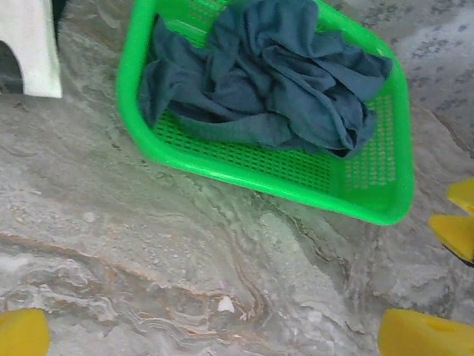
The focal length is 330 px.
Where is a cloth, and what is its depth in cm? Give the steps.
Pixel: (272, 84)
Edge pixels: (150, 55), (381, 85)
Apparent size = √((381 − 150)² + (85 − 55)²) = 233 px
True size ≈ 29.5 cm
Depth = focal length × true size ÷ apparent size = 330 × 29.5 ÷ 233 = 41.8 cm
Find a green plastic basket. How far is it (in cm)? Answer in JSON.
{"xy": [369, 188], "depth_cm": 44.5}
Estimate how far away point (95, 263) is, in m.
0.325
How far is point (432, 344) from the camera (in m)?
0.072
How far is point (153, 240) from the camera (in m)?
0.356
